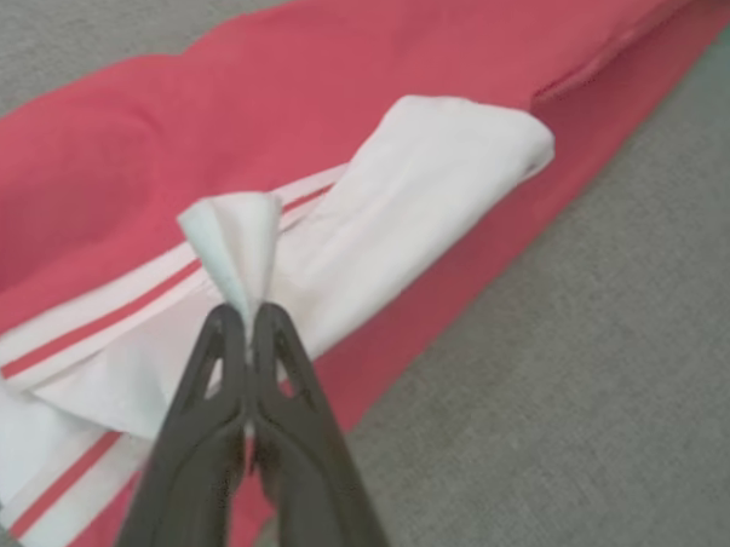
Which one's further back, the spot at (717, 186) or the spot at (452, 194)?
1) the spot at (717, 186) 2) the spot at (452, 194)
1
I want to know how far the spot at (35, 113) is from the spot at (717, 186).
1) 17.8 centimetres 2) 27.7 centimetres
2
Can you tell if the spot at (113, 311) is more than 7 centimetres away from the camera?
1) Yes 2) No
1
